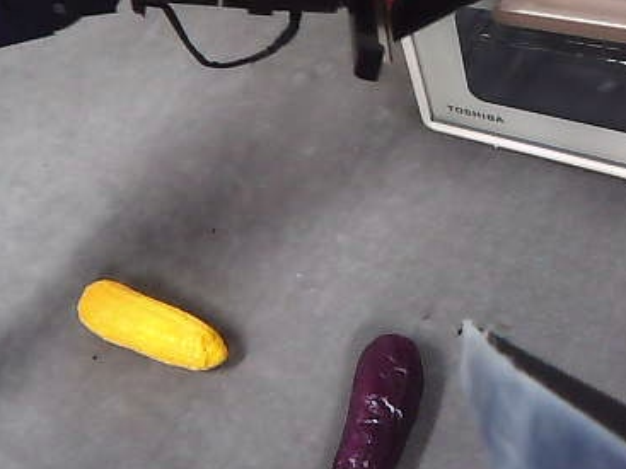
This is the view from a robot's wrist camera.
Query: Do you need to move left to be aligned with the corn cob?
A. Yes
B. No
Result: A.
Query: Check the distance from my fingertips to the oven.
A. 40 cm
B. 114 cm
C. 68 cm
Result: A.
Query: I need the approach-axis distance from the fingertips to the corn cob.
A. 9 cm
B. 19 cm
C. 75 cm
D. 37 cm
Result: D.
